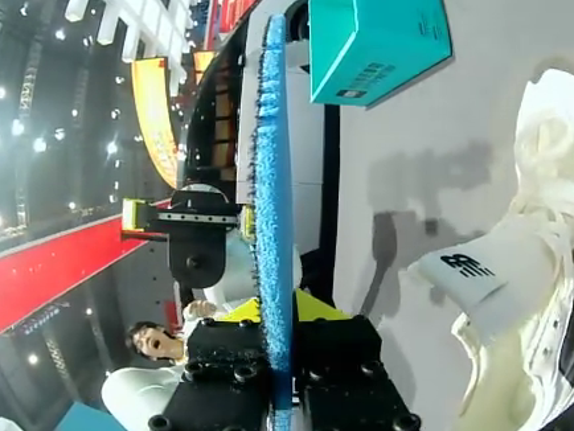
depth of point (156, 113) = 19 ft.
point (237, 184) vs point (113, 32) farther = Point (113, 32).
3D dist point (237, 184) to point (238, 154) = 1 ft.
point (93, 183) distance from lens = 17 ft.
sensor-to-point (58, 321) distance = 13 ft.
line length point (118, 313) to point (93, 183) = 11 ft.
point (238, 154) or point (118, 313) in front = Point (238, 154).
